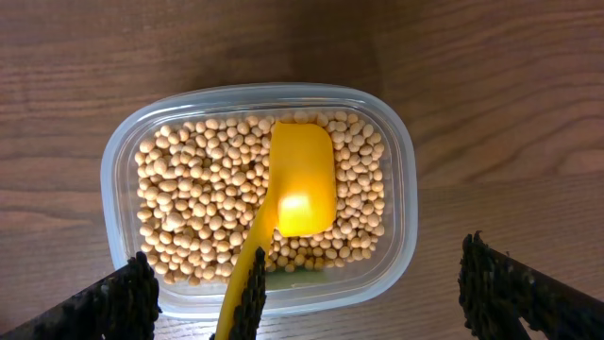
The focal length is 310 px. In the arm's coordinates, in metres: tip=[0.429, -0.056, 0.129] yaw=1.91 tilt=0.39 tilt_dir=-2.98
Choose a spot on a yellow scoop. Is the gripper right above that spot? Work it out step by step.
Yellow scoop: at (298, 206)
Spot straight below the gripper: (290, 231)
Offset right in the image ≈ 0.004 m
Offset up in the image ≈ 0.014 m
Image right, in the arm's axes = (cos(yaw), sin(yaw)) = (cos(1.91), sin(1.91)) = (-0.333, 0.943)
Image up, in the arm's axes = (-sin(yaw), cos(yaw)) = (-0.943, -0.333)
Move = offset right × image right + offset up × image up = 0.004 × (-0.333, 0.943) + 0.014 × (-0.943, -0.333) = (-0.015, -0.001) m
Goal = tip + move = (0.429, -0.056) + (-0.015, -0.001) = (0.414, -0.057) m
Distance to move = √((-0.015)² + (-0.001)²) = 0.015 m
Lined up (within 0.02 m)? 0.015 < 0.02, so yes
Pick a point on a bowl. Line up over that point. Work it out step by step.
Bowl: at (303, 292)
Spot straight below the gripper: (290, 231)
Offset right in the image ≈ 0.007 m
Offset up in the image ≈ -0.036 m
Image right, in the arm's axes = (cos(yaw), sin(yaw)) = (cos(1.91), sin(1.91)) = (-0.333, 0.943)
Image up, in the arm's axes = (-sin(yaw), cos(yaw)) = (-0.943, -0.333)
Move = offset right × image right + offset up × image up = 0.007 × (-0.333, 0.943) + (-0.036) × (-0.943, -0.333) = (0.032, 0.019) m
Goal = tip + move = (0.429, -0.056) + (0.032, 0.019) = (0.461, -0.037) m
Distance to move = √(0.032² + 0.019²) = 0.037 m
Lined up before moving (within 0.02 m)? 0.037 ≥ 0.02, so no
